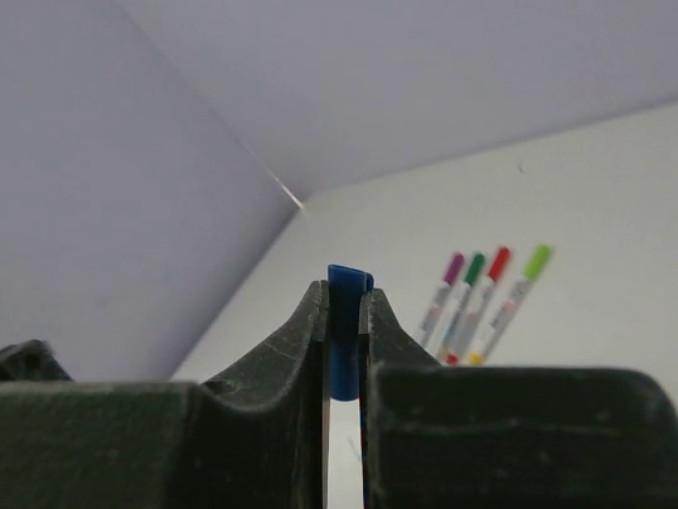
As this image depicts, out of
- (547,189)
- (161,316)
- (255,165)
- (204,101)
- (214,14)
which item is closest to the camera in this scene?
(547,189)

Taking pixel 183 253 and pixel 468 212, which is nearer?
pixel 468 212

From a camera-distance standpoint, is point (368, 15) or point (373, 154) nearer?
point (368, 15)

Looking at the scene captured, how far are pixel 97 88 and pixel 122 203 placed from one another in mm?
185

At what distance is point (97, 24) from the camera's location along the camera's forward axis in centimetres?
80.4

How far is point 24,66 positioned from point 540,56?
0.715m

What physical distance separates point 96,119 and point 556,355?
74.9 centimetres

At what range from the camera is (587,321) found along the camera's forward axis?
0.393 meters

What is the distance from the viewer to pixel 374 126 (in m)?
0.765

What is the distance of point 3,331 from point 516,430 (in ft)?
2.700

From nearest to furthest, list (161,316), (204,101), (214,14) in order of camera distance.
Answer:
(214,14)
(161,316)
(204,101)

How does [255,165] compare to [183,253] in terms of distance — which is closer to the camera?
[183,253]

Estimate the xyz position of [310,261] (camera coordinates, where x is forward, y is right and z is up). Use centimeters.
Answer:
(78.4, -4.4, -1.0)

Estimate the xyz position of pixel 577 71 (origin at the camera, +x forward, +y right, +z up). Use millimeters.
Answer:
(544, 275, 211)

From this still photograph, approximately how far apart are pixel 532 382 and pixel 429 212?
649 millimetres

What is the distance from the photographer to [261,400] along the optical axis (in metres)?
0.071

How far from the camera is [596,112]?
1.875 ft

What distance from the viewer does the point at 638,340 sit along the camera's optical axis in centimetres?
35.5

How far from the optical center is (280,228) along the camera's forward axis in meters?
1.008

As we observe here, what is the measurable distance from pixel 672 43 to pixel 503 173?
227 millimetres

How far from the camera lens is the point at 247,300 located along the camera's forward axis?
82.3 centimetres

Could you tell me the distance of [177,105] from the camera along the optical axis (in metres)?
0.883

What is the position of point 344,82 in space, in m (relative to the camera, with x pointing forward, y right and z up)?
(0.727, 0.009, 0.255)
